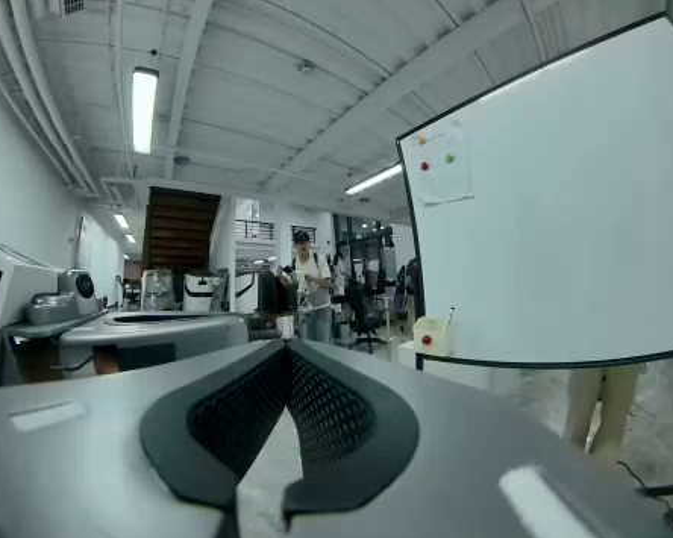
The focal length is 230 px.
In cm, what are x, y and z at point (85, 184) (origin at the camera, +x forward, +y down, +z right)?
(183.6, -105.4, -337.3)

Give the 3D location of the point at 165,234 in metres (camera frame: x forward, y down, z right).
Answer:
(3.223, -0.534, -2.909)

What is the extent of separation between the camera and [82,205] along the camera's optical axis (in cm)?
225.7

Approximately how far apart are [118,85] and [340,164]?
2735mm

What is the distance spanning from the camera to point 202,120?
1722 millimetres

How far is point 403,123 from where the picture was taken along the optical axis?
2.22m

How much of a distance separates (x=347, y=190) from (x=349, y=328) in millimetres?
2150

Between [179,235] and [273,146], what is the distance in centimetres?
242.6

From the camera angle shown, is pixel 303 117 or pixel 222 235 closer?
pixel 303 117

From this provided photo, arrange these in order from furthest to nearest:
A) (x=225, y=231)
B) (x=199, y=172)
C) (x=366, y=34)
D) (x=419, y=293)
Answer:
(x=225, y=231)
(x=199, y=172)
(x=366, y=34)
(x=419, y=293)

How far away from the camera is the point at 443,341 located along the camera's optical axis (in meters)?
0.67

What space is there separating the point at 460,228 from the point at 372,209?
3.74 m

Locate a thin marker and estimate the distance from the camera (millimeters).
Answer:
[452,312], 683 millimeters

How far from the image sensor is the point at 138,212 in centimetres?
305.0

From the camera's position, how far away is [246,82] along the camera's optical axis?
140.5cm

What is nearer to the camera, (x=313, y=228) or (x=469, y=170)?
(x=469, y=170)

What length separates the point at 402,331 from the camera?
175.51 inches

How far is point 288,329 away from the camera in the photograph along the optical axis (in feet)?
11.50
